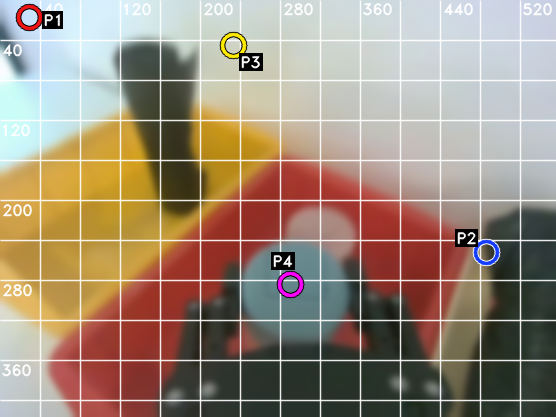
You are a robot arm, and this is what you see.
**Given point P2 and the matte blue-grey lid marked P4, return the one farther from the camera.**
point P2

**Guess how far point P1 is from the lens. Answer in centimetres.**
56.9 centimetres

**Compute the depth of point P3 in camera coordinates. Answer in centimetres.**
35.0 centimetres

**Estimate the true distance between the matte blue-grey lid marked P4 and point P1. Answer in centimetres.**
69.2 centimetres

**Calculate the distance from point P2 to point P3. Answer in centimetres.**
29.9 centimetres

